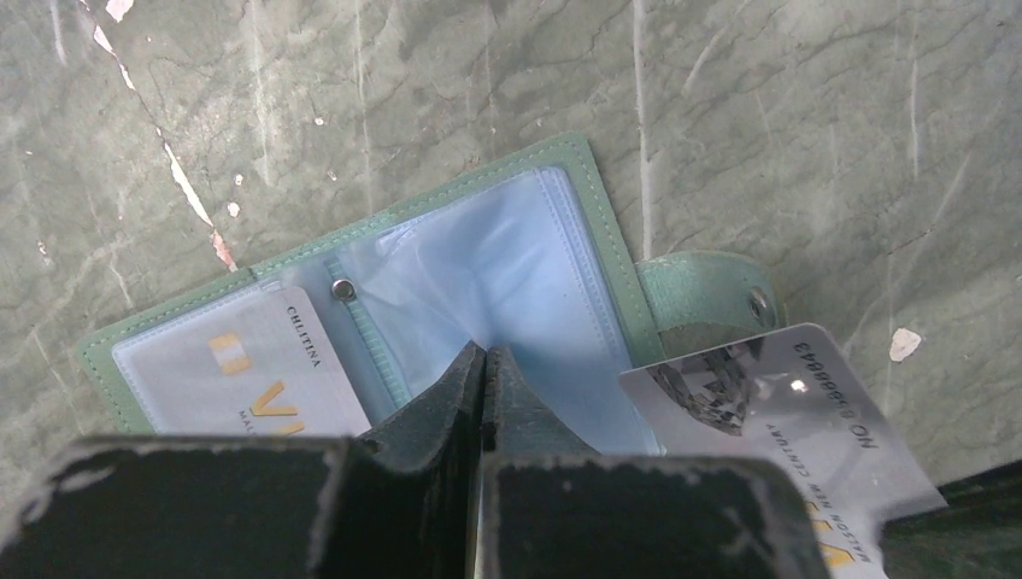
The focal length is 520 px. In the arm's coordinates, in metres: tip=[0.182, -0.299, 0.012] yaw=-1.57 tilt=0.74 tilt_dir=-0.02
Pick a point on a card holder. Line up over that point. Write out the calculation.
Card holder: pixel (518, 241)
Spot straight below the gripper: (488, 347)
Error right in the image ≈ 0.009 m
Error up in the image ≈ 0.032 m
Image right, in the arm's axes = (cos(yaw), sin(yaw)) = (cos(-1.57), sin(-1.57)) = (0.001, -1.000)
Image up, in the arm's axes = (-sin(yaw), cos(yaw)) = (1.000, 0.001)
Move = error right × image right + error up × image up = 0.009 × (0.001, -1.000) + 0.032 × (1.000, 0.001) = (0.032, -0.009) m
Target = tip + move = (0.182, -0.299) + (0.032, -0.009) = (0.214, -0.308) m
Distance to move = √(0.032² + (-0.009)²) = 0.033 m
Lined up already (within 0.02 m)? 0.033 ≥ 0.02, so no
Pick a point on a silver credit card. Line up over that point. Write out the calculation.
Silver credit card: pixel (783, 410)
Spot straight below the gripper: (488, 347)
Error right in the image ≈ 0.062 m
Error up in the image ≈ 0.001 m
Image right, in the arm's axes = (cos(yaw), sin(yaw)) = (cos(-1.57), sin(-1.57)) = (0.001, -1.000)
Image up, in the arm's axes = (-sin(yaw), cos(yaw)) = (1.000, 0.001)
Move = error right × image right + error up × image up = 0.062 × (0.001, -1.000) + 0.001 × (1.000, 0.001) = (0.001, -0.062) m
Target = tip + move = (0.182, -0.299) + (0.001, -0.062) = (0.183, -0.361) m
Distance to move = √(0.001² + (-0.062)²) = 0.062 m
Lined up already (within 0.02 m)? 0.062 ≥ 0.02, so no
